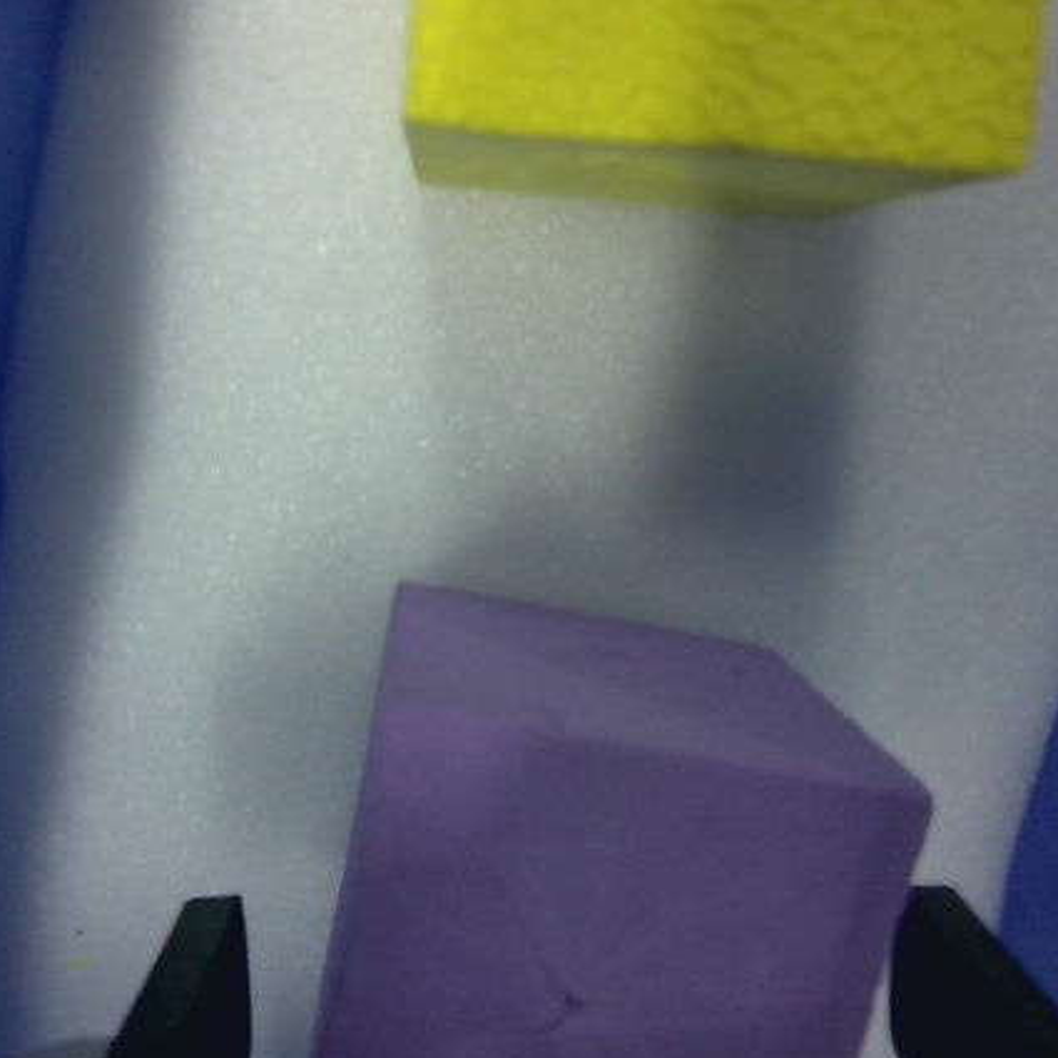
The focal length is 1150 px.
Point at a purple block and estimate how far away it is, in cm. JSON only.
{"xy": [603, 875], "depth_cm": 11.8}
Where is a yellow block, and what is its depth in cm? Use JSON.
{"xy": [728, 43], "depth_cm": 10.5}
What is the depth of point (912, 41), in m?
0.106
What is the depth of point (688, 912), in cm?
11.9
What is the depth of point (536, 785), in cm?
11.7
